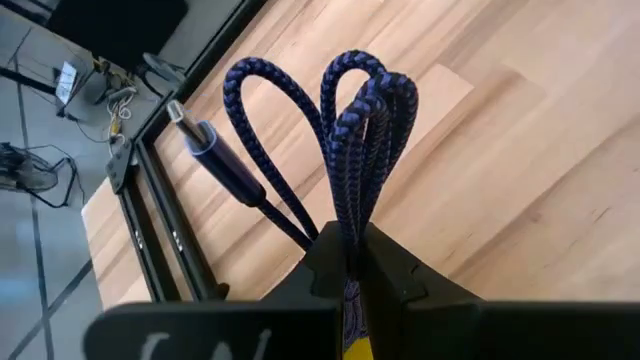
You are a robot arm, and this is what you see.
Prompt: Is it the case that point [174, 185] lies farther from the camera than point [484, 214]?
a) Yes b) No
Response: a)

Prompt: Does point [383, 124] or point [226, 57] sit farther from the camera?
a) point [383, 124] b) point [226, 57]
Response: b)

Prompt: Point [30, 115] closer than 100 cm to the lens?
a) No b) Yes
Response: a)

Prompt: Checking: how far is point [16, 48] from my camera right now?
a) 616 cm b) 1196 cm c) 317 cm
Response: c)

